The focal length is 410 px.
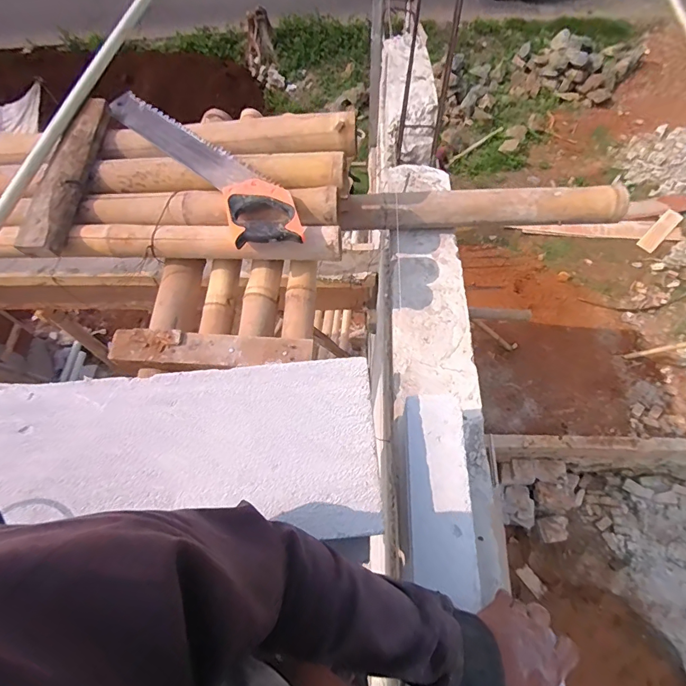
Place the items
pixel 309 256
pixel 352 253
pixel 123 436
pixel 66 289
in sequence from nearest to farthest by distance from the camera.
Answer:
pixel 123 436 < pixel 309 256 < pixel 352 253 < pixel 66 289

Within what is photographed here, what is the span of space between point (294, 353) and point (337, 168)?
342 millimetres

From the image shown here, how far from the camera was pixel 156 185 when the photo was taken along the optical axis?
751 millimetres

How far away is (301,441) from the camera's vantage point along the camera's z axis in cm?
46.4

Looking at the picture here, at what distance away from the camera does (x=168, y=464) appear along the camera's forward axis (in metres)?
0.46

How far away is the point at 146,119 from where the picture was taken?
0.80 meters

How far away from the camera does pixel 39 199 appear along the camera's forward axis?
0.70m

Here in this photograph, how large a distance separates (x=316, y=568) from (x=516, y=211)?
815mm

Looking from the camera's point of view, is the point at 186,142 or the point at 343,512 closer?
the point at 343,512

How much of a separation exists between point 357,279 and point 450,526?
1.13 m

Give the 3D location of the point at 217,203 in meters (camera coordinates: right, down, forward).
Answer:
(-0.219, -0.242, 0.706)

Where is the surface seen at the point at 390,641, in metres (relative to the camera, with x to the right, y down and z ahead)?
(0.038, 0.244, 0.338)

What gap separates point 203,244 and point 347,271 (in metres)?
0.86

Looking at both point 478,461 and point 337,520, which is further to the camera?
point 478,461

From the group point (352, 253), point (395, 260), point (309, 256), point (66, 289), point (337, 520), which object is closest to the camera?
point (337, 520)

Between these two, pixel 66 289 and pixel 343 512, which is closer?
pixel 343 512

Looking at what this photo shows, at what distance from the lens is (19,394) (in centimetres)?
48.8

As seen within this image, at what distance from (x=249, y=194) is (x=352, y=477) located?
1.627 feet

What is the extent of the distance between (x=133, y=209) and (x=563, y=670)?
2.924 ft

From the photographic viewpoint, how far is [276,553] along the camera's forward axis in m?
0.31

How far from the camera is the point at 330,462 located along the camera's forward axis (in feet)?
1.48

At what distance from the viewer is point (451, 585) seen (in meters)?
0.46

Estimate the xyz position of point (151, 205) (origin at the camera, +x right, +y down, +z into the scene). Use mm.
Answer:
(-349, -251, 738)
